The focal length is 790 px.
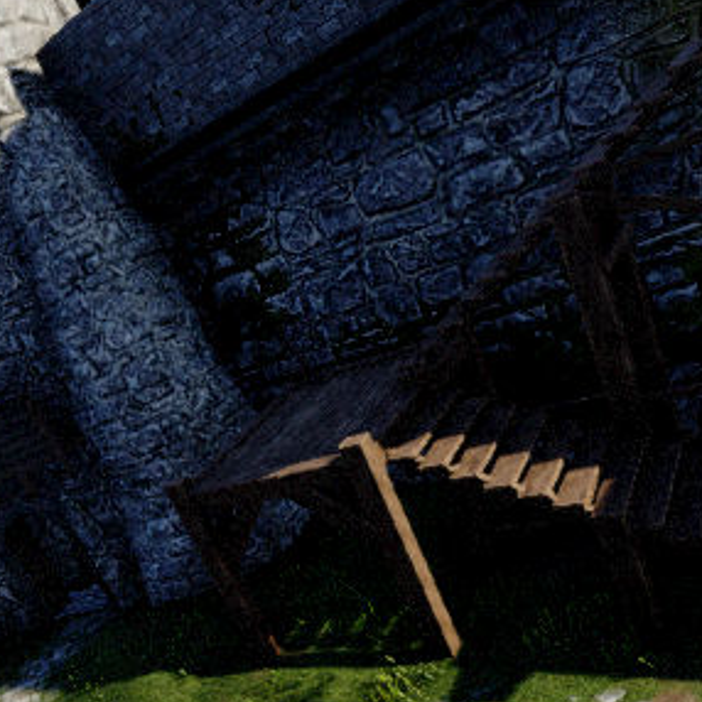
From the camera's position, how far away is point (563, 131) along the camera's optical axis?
12.6m

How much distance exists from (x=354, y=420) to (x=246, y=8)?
6650mm

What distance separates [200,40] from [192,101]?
906 millimetres

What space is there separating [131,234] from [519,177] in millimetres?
6600

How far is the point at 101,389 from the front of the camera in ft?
46.4

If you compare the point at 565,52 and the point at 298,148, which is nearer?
the point at 565,52

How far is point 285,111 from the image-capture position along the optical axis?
13577mm

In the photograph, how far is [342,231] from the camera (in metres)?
14.4

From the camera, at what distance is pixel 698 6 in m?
11.6

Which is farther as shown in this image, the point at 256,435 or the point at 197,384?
the point at 197,384

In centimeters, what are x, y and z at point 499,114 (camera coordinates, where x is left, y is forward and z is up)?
(-200, 1283, 324)

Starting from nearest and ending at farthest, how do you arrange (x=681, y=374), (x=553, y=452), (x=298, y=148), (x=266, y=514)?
(x=553, y=452) → (x=681, y=374) → (x=298, y=148) → (x=266, y=514)

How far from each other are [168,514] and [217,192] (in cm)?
599

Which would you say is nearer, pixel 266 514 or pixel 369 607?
pixel 369 607

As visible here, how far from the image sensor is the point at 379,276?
14.4 m

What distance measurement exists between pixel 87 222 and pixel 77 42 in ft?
10.0

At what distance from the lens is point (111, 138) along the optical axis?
14.9m

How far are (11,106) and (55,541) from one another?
35.1 feet

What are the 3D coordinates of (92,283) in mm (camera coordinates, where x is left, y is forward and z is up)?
(4625, 13938, 1173)

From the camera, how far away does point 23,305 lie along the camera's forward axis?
581 inches

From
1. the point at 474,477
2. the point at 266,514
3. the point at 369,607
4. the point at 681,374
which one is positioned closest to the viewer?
the point at 474,477

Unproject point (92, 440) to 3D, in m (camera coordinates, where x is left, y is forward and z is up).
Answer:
(5.15, 15.03, -1.75)

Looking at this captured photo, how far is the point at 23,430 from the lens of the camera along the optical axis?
15.1 metres
